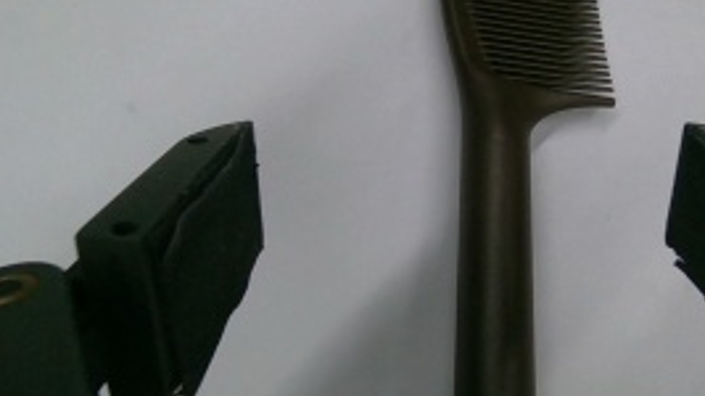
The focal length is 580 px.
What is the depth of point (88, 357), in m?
0.063
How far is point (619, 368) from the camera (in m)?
0.148
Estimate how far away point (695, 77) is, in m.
0.180
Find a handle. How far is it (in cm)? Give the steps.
Location: (495, 357)
Opposite edges: (458, 291), (532, 291)
Span in pixels = 532 - 458 = 74 px
Actual span ≈ 1.8 cm
Distance from the camera = focal length · actual span / span in pixels = 580 · 1.8 / 74 = 14.1 cm
